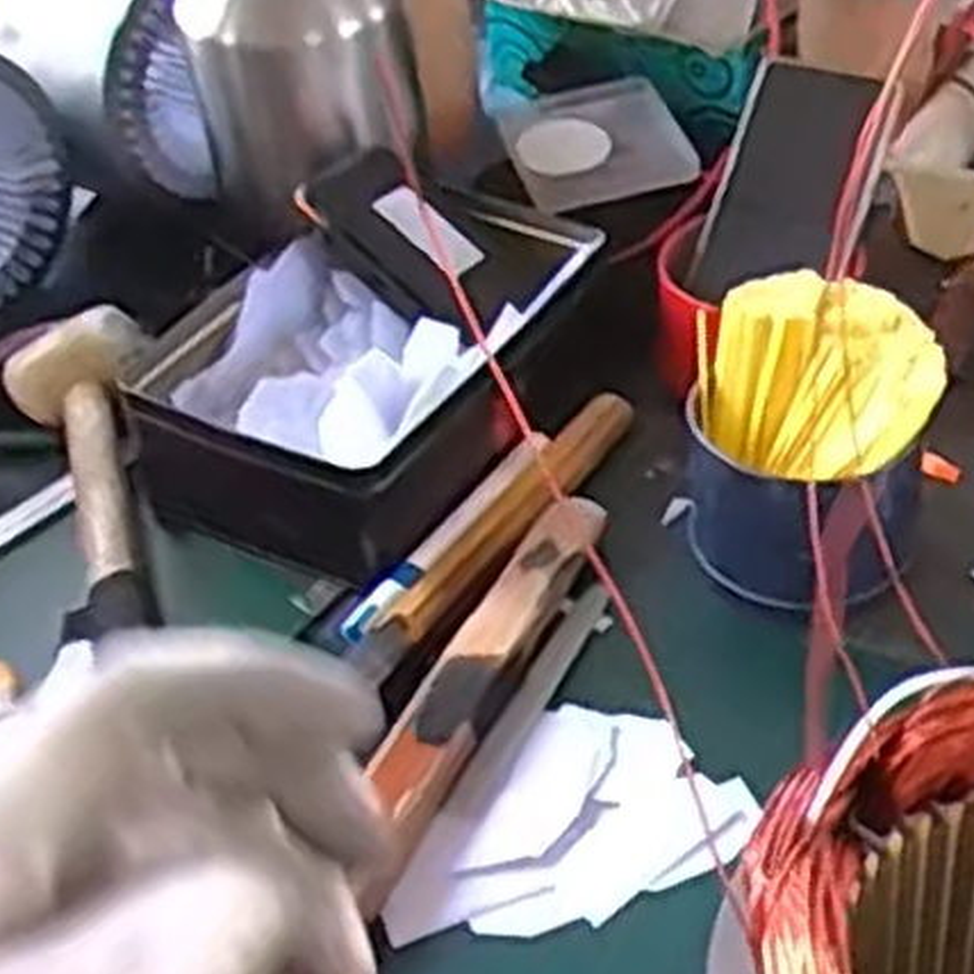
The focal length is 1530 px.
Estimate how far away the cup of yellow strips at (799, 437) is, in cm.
63.6
